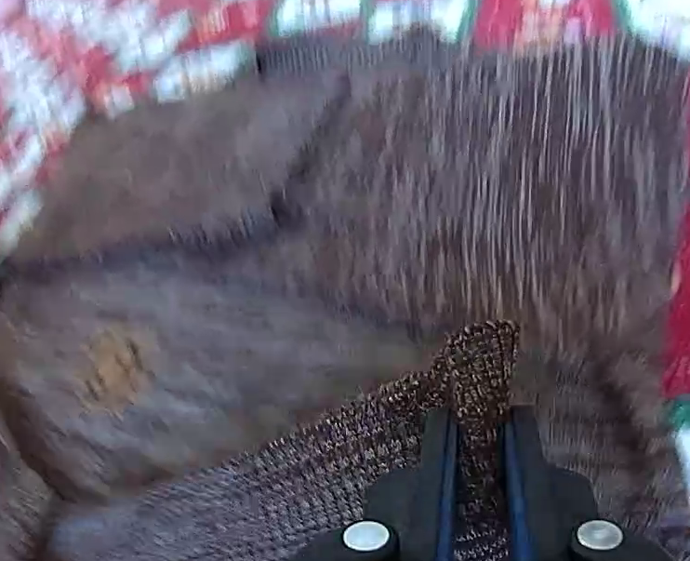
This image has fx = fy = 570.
Does the photo show a brown knit garment?
Yes.
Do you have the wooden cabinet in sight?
No.
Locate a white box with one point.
Not found.
